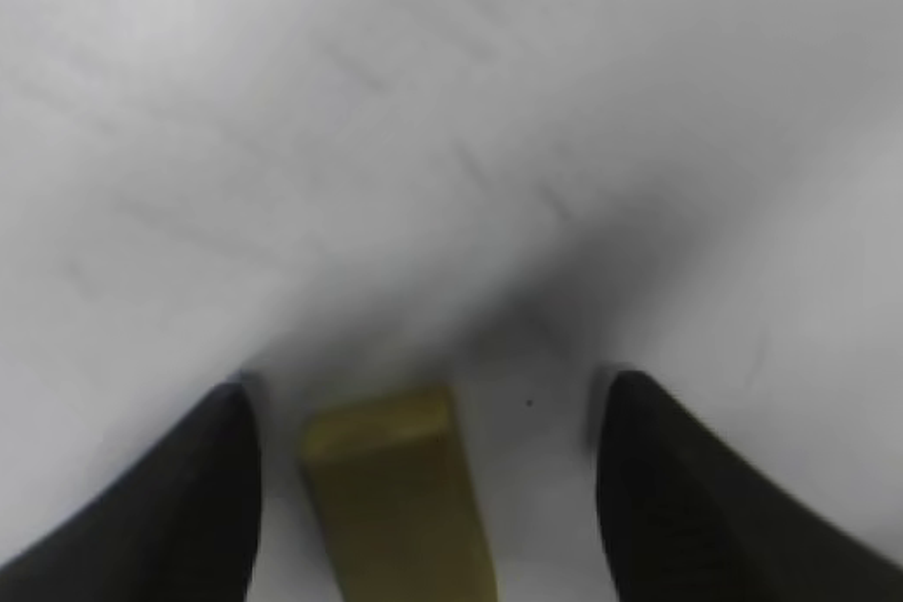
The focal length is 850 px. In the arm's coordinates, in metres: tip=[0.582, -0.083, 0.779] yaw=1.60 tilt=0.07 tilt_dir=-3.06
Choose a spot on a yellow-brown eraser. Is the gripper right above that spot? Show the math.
Yellow-brown eraser: pixel (399, 510)
Going straight down, the gripper lands at: (433, 450)
Gap right in the image ≈ -0.005 m
Gap up in the image ≈ -0.005 m
Image right, in the arm's axes = (cos(yaw), sin(yaw)) = (cos(1.60), sin(1.60)) = (-0.029, 1.000)
Image up, in the arm's axes = (-sin(yaw), cos(yaw)) = (-1.000, -0.029)
Move = gap right · image right + gap up · image up = -0.005 · (-0.029, 1.000) + (-0.005) · (-1.000, -0.029) = (0.005, -0.005) m
New position = tip + move = (0.582, -0.083) + (0.005, -0.005) = (0.587, -0.088) m
Distance to move = √(0.005² + (-0.005)²) = 0.007 m
Lined up (within 0.02 m)? 0.007 < 0.02, so yes
